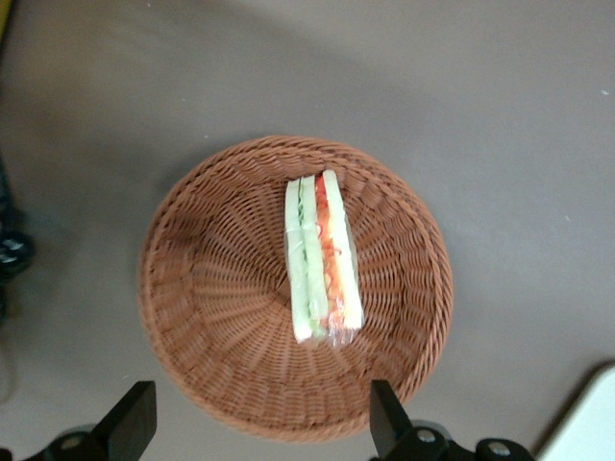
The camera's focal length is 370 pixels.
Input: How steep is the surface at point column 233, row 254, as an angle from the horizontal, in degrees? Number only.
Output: 6
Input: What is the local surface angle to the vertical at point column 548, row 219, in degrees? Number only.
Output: 90
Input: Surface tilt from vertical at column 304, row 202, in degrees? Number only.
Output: 43
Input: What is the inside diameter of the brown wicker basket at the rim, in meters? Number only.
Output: 0.272
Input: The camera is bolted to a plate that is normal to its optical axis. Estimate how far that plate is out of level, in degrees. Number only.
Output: 10
